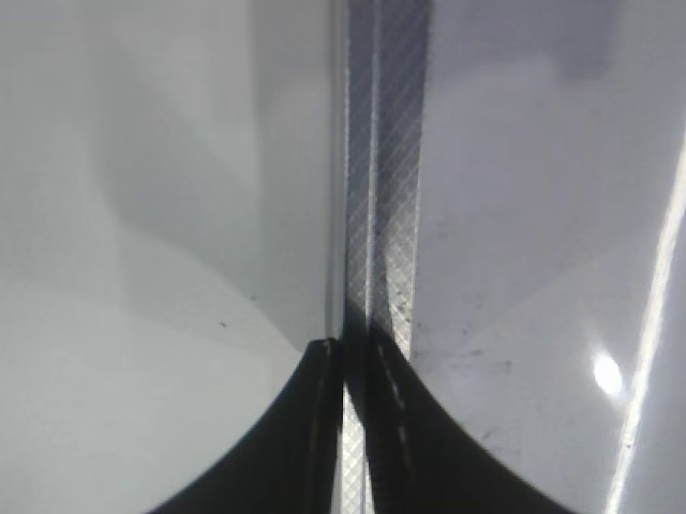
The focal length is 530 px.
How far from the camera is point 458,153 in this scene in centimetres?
11.4

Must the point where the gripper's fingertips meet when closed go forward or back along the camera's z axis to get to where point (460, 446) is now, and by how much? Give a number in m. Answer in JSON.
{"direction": "back", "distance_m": 0.043}

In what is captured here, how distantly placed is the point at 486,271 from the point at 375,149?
0.040m

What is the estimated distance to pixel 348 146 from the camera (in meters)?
0.111

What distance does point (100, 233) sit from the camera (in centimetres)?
11.2

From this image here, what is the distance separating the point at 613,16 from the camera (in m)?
0.108

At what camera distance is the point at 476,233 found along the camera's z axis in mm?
121

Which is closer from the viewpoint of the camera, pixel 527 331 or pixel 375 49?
pixel 375 49

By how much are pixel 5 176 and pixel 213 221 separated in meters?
0.041

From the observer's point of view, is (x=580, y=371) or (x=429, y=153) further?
(x=580, y=371)

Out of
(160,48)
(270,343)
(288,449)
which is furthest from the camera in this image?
(270,343)

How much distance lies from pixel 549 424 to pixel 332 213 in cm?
8.5

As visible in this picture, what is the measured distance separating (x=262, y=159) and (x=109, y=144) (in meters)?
0.030

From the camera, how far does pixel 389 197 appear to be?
11.5 centimetres

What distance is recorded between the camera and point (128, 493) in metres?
0.137

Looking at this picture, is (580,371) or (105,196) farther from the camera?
(580,371)

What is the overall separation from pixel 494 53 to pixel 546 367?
8.0 cm

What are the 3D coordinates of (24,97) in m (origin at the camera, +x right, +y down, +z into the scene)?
(-0.061, -0.027, 0.101)

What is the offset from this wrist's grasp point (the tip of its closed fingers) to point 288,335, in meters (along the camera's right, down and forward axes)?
(-0.016, -0.012, 0.009)

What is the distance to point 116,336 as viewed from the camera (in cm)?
12.1

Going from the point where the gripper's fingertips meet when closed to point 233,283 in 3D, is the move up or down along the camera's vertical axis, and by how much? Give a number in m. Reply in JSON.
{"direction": "up", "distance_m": 0.025}

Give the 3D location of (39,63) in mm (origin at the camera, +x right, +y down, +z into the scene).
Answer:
(-57, -33, 100)

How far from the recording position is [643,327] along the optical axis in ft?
0.450

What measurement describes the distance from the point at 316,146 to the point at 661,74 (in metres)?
0.076

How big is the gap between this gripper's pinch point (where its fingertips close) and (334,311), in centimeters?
2.0

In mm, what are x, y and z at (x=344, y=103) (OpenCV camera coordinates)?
(0, -28, 109)

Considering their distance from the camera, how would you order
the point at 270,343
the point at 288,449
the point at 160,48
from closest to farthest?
the point at 288,449 → the point at 160,48 → the point at 270,343
